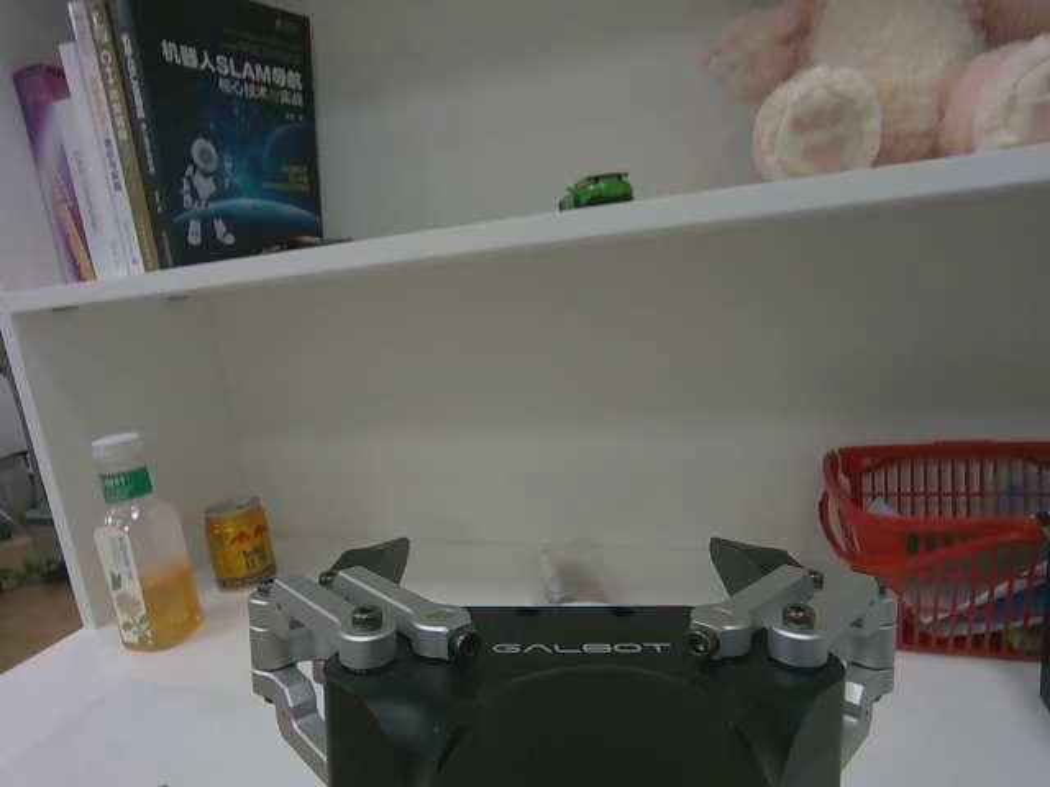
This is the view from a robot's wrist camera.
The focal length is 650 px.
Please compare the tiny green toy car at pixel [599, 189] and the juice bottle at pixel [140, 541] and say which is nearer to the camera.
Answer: The nearer one is the tiny green toy car.
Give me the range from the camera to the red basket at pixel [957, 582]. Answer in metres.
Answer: I'd say 0.443 metres.
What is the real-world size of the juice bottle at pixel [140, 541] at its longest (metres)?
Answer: My estimate is 0.205 metres.
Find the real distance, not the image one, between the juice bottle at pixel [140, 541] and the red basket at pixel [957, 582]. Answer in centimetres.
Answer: My estimate is 66.7 centimetres.
